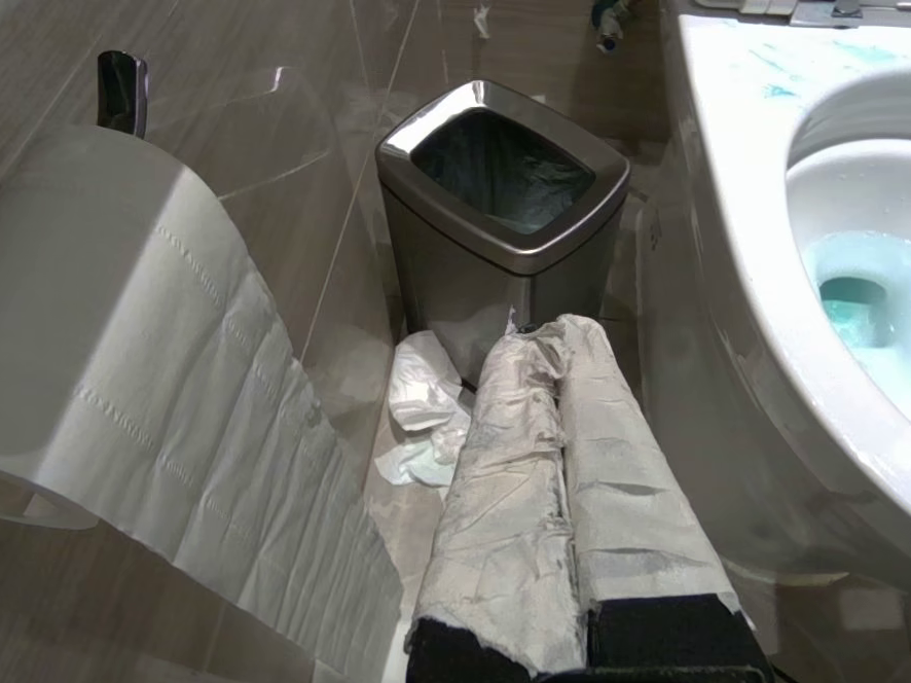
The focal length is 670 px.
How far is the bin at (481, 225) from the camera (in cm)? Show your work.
Real span ≈ 26.9 cm
Endpoints: (398, 273), (615, 150)
Span in the image = √((615 − 398)² + (273 − 150)²) = 249 px
Depth = focal length × real span ÷ span in the image = 670 × 26.9 ÷ 249 = 72.4 cm
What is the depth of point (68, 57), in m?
0.261
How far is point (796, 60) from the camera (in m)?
0.538
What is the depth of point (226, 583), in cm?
25.5
